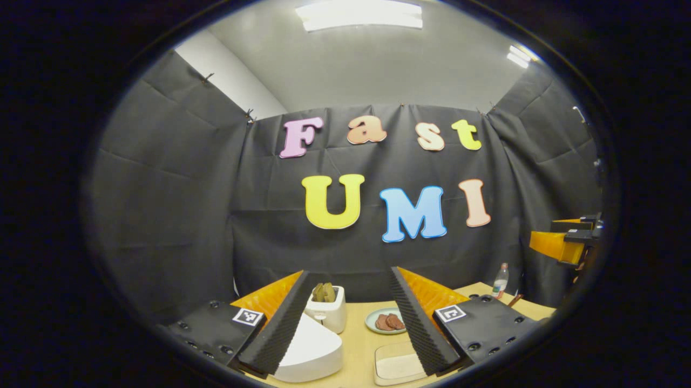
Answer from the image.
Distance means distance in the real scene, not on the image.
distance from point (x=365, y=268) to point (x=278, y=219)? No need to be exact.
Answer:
23 inches
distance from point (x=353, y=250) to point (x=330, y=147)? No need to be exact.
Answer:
29 inches
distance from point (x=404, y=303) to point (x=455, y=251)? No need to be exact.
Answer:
36 inches
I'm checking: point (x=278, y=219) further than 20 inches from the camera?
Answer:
yep
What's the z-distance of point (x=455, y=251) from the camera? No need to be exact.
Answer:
30 inches
